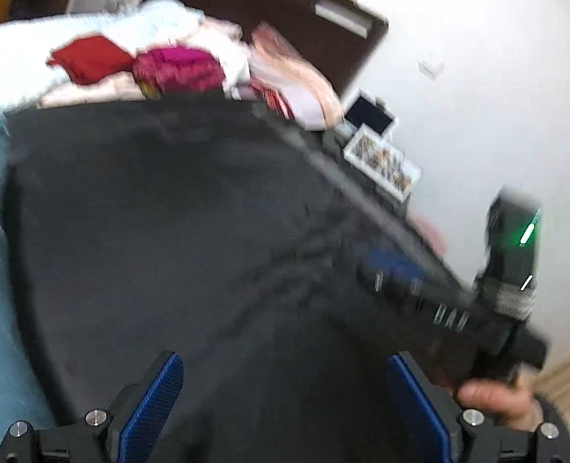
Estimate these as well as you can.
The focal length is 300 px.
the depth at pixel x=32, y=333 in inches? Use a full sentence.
Relative to the camera, pixel x=32, y=333 sits at a depth of 5.0 inches.
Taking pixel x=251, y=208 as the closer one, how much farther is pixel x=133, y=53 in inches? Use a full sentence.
The difference in camera distance, pixel x=133, y=53 minus pixel x=251, y=208, is 20.6 inches.
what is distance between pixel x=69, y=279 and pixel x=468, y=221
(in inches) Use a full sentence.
The estimated distance from pixel x=468, y=221 to pixel x=69, y=279 is 57.4 inches.
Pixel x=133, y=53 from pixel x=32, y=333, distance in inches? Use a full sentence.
Between pixel x=133, y=53 and pixel x=32, y=333, the distance is 41.7 inches.
